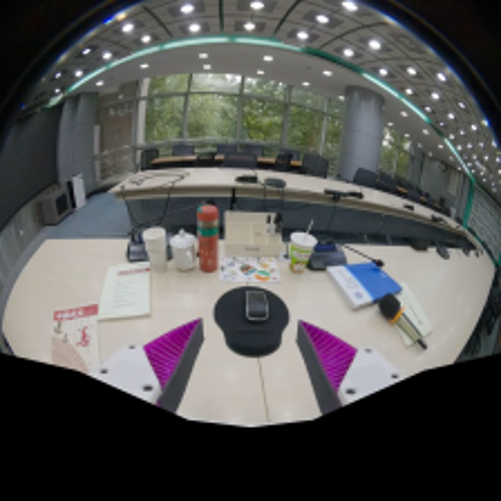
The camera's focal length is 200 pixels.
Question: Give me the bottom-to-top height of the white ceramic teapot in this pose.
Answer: 12.7 centimeters.

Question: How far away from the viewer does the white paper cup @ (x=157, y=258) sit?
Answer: 60.4 centimeters.

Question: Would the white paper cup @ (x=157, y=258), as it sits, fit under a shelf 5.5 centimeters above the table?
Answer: No.

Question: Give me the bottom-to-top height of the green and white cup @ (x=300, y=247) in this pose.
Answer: 13.5 centimeters.

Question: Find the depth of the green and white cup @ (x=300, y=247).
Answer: 62.1 centimeters.

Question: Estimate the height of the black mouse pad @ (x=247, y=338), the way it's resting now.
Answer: 1.6 centimeters.

